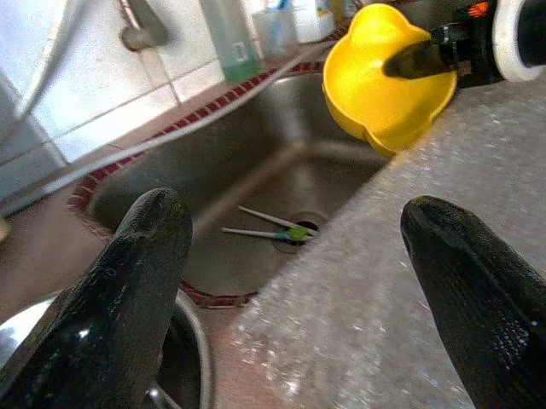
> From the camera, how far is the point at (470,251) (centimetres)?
That's 7.0 centimeters.
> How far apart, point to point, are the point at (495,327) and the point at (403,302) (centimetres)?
The distance is about 9.1 centimeters.
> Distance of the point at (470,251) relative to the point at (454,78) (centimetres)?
About 25.3 centimeters, straight-line.
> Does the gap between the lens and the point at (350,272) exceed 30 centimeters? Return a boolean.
False
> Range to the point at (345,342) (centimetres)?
It's roughly 14.0 centimeters from the lens.
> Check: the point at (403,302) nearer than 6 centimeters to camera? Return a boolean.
False
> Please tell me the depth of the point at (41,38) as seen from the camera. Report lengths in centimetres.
It's about 40.5 centimeters away.
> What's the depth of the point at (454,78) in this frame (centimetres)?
Roughly 27.3 centimeters from the viewpoint.
